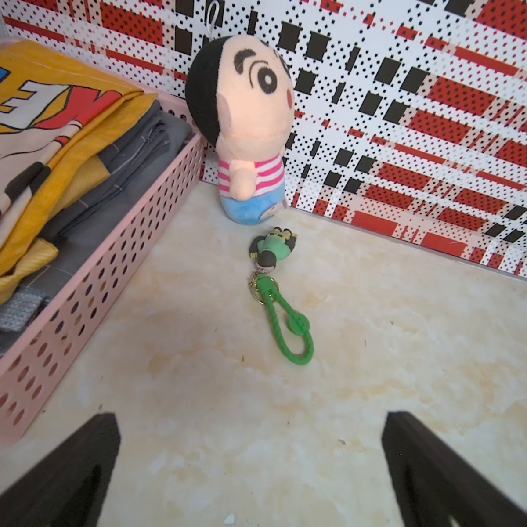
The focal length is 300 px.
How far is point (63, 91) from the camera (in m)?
0.28
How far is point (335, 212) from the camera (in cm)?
46.2
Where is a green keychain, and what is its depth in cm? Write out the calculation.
Position in the image: (270, 247)
Edge pixels: (268, 233), (288, 359)
Size in the image = √((288 − 268)² + (359 − 233)²) = 128 px
Physical size ≈ 12.9 cm
Distance from the camera = focal length × physical size ÷ size in the image = 300 × 12.9 ÷ 128 = 30.2 cm
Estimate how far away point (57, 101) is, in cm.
26.9
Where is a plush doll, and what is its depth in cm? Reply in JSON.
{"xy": [238, 90], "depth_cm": 24.8}
